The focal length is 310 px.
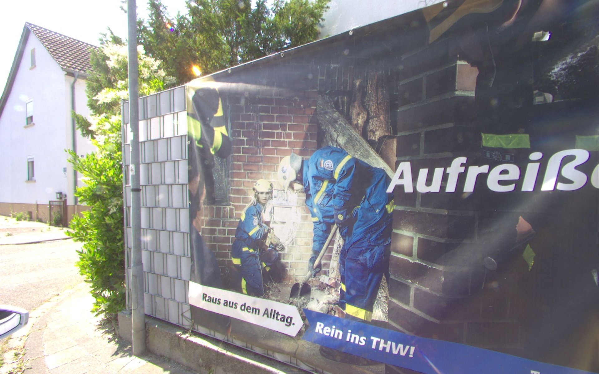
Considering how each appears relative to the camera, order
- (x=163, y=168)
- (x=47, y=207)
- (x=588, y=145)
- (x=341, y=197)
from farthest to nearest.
(x=47, y=207) > (x=163, y=168) > (x=341, y=197) > (x=588, y=145)

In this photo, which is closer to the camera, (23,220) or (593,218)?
(593,218)

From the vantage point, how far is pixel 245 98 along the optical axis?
217cm

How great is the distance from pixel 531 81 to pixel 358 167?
2.68 ft

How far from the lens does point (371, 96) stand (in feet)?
5.26

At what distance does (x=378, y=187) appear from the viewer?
1.72 metres

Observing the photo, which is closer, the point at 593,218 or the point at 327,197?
the point at 593,218

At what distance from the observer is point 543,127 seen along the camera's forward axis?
1277mm

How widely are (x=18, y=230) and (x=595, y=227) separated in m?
16.3

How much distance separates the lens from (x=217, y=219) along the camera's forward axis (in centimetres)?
237

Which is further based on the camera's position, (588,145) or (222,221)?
(222,221)

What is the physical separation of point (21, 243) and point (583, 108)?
12898 millimetres

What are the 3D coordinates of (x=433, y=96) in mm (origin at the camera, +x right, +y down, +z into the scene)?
(623, -433, 1432)

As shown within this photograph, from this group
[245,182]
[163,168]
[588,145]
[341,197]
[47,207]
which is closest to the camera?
[588,145]

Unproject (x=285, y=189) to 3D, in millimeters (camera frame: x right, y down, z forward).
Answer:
(-99, -23, 2101)

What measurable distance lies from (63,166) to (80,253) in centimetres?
807

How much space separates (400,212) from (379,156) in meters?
0.30

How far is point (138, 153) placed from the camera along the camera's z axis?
283 centimetres

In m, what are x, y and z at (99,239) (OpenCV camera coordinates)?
(-2.11, 0.48, 3.24)

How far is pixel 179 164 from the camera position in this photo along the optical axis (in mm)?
2641

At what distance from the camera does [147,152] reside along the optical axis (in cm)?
290

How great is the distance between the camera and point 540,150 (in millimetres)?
1300

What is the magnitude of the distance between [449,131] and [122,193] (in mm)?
3368
